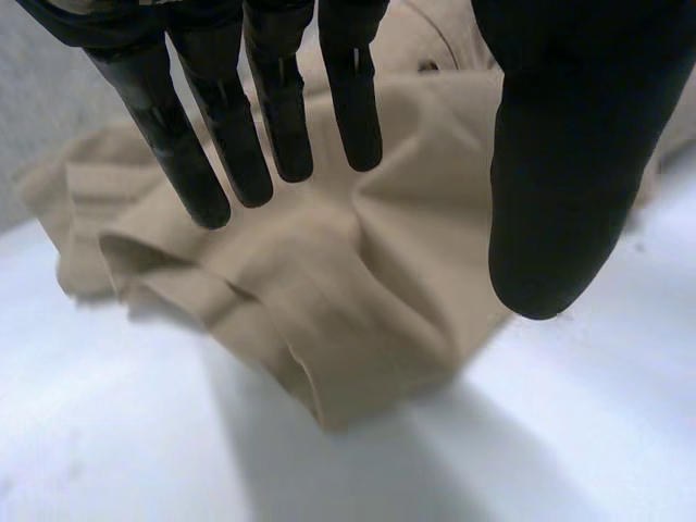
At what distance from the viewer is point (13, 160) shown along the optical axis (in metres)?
0.61

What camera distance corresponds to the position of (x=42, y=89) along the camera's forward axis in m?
0.60

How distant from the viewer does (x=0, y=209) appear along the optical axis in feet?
2.06

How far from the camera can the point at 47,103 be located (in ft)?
1.99

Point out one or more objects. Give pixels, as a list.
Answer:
- cloth (327,295)

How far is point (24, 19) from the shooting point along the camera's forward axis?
56.4cm

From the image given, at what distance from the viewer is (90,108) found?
2.077 ft

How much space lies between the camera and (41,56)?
0.58 metres

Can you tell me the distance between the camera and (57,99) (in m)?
0.61

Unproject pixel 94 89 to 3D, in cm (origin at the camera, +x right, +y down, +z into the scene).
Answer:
(-37.8, -25.9, 62.7)
